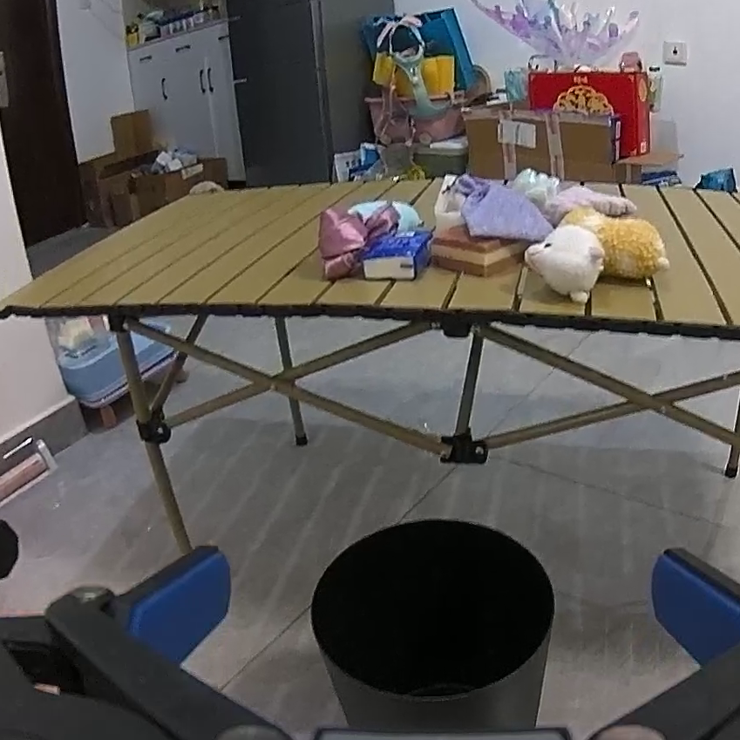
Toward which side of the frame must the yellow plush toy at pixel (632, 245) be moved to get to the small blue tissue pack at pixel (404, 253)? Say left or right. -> Left.
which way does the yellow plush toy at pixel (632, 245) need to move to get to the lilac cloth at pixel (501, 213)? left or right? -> Left.
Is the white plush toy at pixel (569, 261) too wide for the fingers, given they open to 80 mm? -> Nope.
